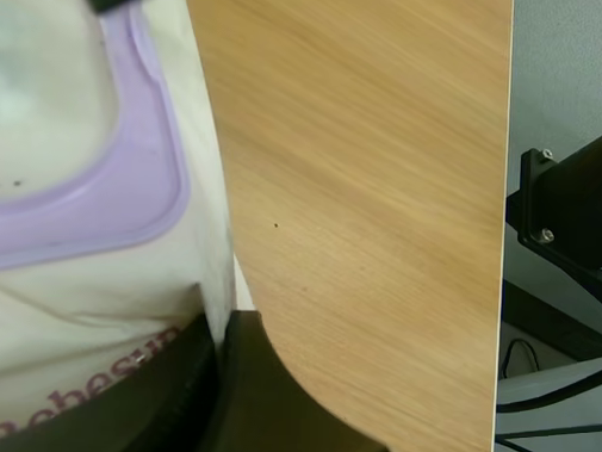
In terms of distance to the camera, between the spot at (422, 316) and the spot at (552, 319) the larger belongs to the spot at (552, 319).
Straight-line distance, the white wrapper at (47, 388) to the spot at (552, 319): 145 cm.
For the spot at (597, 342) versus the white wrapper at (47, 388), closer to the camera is the white wrapper at (47, 388).
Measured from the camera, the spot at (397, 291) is 22 cm away.
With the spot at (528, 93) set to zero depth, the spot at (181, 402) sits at -75 cm.
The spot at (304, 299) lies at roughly 20 cm from the camera.
